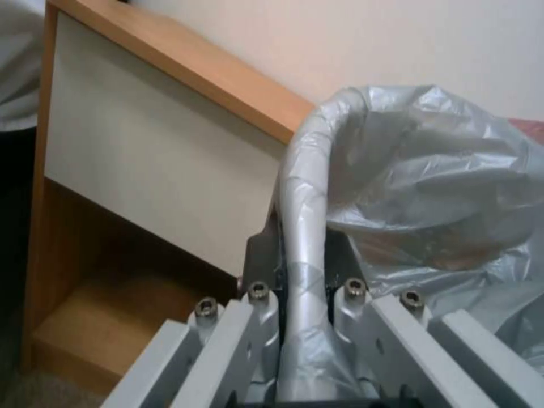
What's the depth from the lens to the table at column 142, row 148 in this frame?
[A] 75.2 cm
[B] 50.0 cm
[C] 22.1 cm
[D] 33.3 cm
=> [D] 33.3 cm
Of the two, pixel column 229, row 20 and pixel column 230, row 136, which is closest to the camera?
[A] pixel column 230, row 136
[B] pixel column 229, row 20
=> [A] pixel column 230, row 136
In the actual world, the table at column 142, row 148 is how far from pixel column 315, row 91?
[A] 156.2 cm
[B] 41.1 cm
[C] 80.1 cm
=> [B] 41.1 cm
